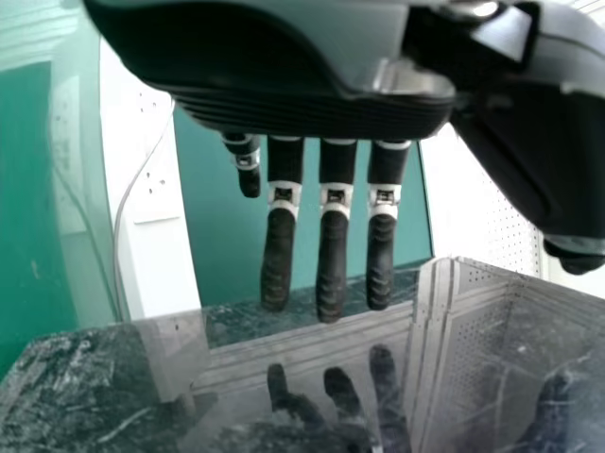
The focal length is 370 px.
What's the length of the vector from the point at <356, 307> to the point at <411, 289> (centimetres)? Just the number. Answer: 5.2
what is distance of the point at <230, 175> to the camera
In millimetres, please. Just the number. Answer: 665
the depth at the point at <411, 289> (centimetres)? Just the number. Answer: 27.5
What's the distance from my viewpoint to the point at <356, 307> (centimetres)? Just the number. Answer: 25.1
